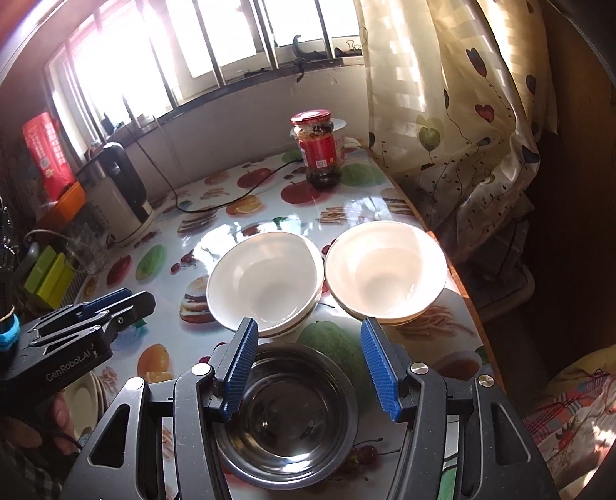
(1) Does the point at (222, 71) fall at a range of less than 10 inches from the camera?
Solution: No.
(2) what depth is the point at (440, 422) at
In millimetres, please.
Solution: About 47 millimetres.
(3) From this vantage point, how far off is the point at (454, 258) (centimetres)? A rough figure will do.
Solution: About 47 centimetres.
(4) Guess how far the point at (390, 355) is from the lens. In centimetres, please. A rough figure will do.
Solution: About 8 centimetres.
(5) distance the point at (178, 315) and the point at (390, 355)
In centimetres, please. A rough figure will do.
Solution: About 30 centimetres.
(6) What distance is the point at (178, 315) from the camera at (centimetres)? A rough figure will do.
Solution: About 29 centimetres.
